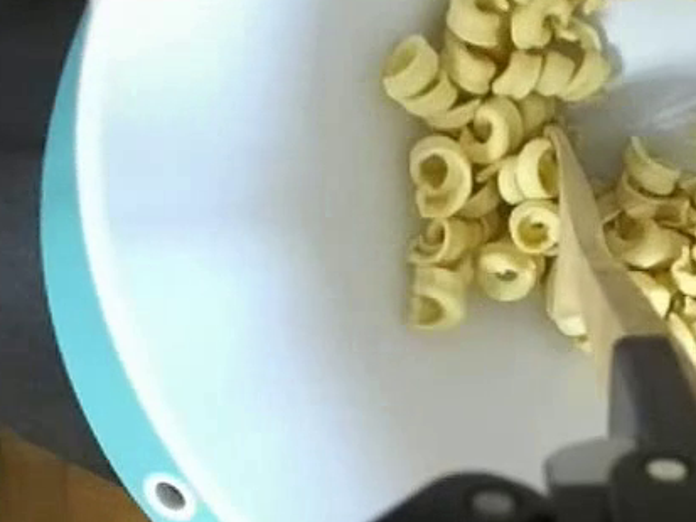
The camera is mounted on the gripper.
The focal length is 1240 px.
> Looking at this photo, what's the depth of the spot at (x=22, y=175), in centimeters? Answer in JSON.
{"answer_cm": 51}
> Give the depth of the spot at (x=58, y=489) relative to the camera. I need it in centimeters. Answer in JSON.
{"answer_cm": 174}
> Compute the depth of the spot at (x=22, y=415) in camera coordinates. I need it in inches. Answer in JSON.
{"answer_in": 22}
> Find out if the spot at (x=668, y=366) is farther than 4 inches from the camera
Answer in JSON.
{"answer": true}
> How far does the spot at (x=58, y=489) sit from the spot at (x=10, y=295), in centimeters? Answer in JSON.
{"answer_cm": 126}
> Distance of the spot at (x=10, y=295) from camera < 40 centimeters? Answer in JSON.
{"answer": false}
